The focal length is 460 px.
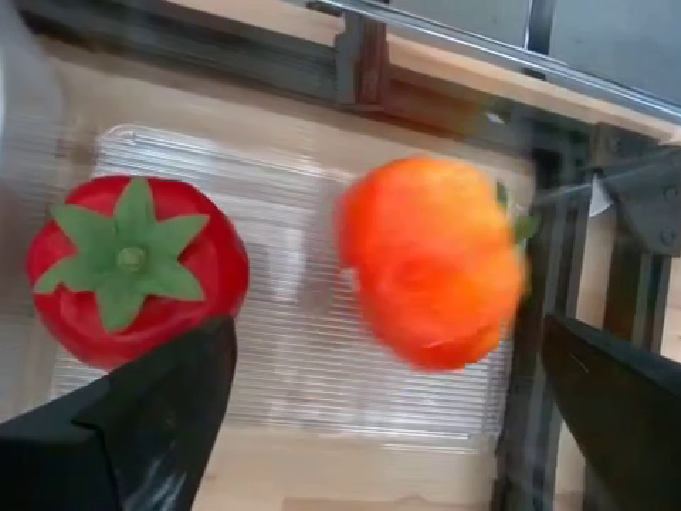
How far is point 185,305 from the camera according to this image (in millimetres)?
136

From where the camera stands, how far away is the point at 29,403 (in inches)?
7.17

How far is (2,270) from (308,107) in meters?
0.137

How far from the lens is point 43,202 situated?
0.184 m

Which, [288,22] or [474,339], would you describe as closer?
[474,339]

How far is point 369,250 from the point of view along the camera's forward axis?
0.167m

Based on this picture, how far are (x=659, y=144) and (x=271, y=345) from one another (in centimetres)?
21.7

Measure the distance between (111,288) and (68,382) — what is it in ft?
0.271

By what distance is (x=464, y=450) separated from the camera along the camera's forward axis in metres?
0.226

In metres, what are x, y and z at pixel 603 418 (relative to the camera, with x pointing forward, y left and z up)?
(0.083, -0.048, -0.030)

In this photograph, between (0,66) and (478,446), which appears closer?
(0,66)

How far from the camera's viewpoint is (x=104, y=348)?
0.432 feet

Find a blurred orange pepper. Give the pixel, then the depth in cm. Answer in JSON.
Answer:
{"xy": [433, 261], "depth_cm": 16.3}

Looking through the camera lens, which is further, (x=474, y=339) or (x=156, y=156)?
(x=156, y=156)

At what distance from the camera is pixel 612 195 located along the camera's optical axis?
0.227 metres

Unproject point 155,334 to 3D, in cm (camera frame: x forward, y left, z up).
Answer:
(13.3, 5.3, -2.3)

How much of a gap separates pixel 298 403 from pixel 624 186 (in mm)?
191

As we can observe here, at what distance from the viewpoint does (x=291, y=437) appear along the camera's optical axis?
20.7cm
